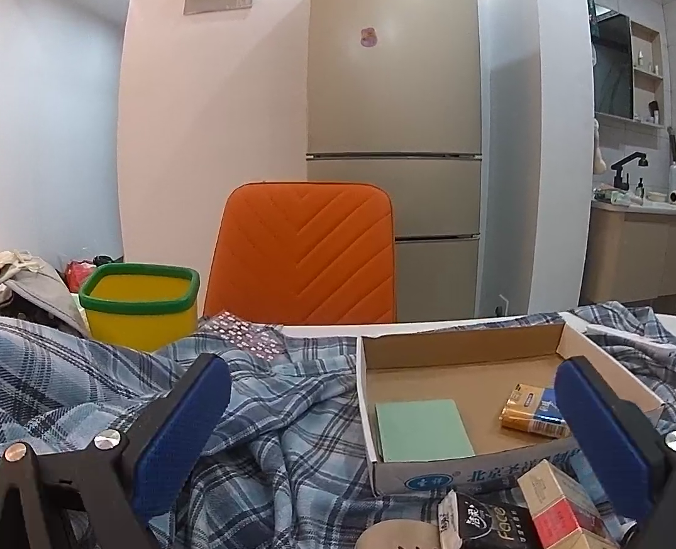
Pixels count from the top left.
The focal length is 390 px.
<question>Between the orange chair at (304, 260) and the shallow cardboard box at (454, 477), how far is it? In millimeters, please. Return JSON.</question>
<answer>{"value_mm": 529}</answer>
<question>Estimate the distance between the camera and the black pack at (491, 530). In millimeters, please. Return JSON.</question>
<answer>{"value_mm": 158}</answer>
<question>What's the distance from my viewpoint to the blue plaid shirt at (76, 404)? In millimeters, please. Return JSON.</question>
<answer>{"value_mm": 146}</answer>
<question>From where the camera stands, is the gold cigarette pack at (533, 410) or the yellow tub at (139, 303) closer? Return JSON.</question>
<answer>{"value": "gold cigarette pack"}</answer>
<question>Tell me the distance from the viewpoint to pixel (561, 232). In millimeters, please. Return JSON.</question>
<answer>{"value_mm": 1209}</answer>
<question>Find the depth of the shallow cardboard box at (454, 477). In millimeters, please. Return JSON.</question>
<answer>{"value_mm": 223}</answer>
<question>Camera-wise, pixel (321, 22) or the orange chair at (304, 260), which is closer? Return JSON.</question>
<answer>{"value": "orange chair at (304, 260)"}</answer>
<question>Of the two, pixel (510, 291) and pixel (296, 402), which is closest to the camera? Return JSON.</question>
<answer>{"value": "pixel (296, 402)"}</answer>
